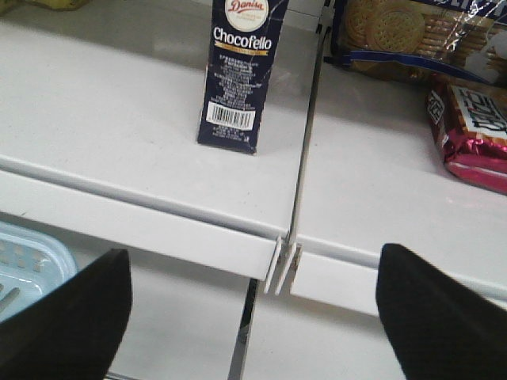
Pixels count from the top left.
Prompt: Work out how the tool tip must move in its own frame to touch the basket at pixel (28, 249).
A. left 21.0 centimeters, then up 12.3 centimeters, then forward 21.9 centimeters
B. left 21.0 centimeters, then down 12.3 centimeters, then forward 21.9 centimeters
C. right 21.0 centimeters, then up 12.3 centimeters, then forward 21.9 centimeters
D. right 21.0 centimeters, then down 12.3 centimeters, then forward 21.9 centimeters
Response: B

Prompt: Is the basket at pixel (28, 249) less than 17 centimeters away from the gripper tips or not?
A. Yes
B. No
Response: B

